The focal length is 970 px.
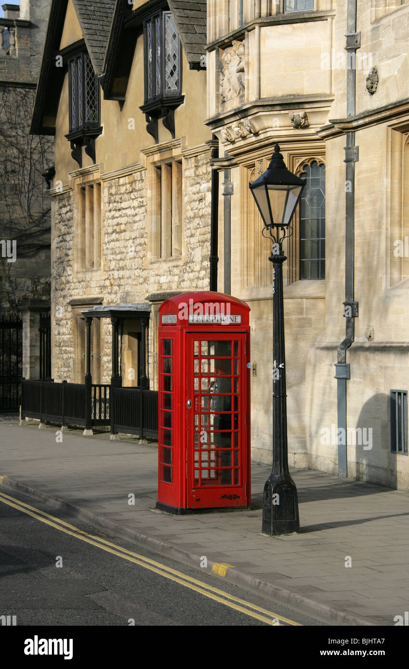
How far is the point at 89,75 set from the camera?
2506 centimetres

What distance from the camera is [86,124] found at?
80.9 feet

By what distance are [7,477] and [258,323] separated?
184 inches

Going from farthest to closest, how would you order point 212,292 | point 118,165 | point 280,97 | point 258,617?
point 118,165 → point 280,97 → point 212,292 → point 258,617

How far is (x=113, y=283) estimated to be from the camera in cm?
2397

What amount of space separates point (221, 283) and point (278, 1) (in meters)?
5.02

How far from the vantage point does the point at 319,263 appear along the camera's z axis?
15.3m

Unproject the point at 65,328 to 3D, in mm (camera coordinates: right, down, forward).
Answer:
(-3802, -165, 26625)

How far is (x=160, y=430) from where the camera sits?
11.1 meters

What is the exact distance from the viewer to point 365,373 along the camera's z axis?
43.3 ft

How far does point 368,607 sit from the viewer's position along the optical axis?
6785 millimetres

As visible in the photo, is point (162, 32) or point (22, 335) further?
point (22, 335)

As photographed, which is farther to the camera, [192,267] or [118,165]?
[118,165]

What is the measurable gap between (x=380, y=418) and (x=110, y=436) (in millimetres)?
8239

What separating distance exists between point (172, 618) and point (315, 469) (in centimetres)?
794

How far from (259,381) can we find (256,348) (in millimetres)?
554

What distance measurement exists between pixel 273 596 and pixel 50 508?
5034 millimetres

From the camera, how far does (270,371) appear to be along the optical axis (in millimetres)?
15383

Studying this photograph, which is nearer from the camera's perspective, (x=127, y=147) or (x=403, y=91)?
(x=403, y=91)

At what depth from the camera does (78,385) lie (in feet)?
69.1

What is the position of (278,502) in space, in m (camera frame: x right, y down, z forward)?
(0.73, 1.65, 9.52)

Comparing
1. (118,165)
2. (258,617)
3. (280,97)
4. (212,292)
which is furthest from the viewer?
(118,165)

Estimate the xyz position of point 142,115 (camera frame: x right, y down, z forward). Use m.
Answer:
(-1.42, -5.06, 22.41)
